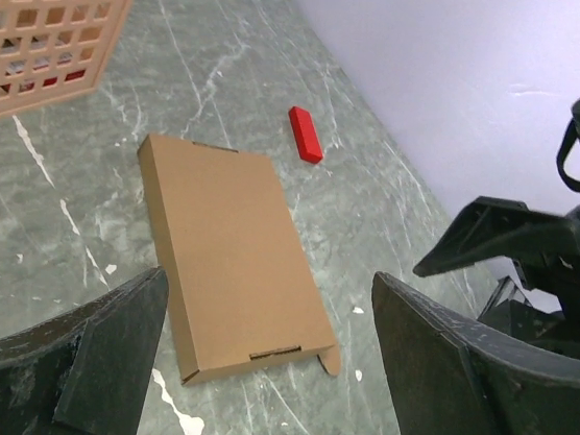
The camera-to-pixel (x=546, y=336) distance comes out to 32.0cm.
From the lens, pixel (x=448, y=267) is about 32.6cm away.
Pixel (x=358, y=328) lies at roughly 42.0cm from the camera.
